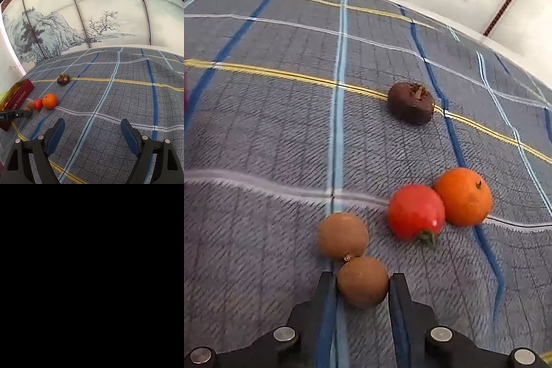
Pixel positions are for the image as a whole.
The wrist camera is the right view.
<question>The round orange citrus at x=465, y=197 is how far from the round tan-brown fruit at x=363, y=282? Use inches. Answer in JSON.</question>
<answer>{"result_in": 3.3}</answer>
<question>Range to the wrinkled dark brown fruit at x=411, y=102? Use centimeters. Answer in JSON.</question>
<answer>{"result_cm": 19.8}</answer>
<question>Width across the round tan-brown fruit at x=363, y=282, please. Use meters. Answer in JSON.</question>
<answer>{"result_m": 0.021}</answer>
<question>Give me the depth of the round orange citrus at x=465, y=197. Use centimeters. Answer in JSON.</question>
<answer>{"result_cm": 15.6}</answer>
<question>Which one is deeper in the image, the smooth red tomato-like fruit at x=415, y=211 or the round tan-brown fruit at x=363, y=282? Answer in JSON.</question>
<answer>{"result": "smooth red tomato-like fruit"}</answer>
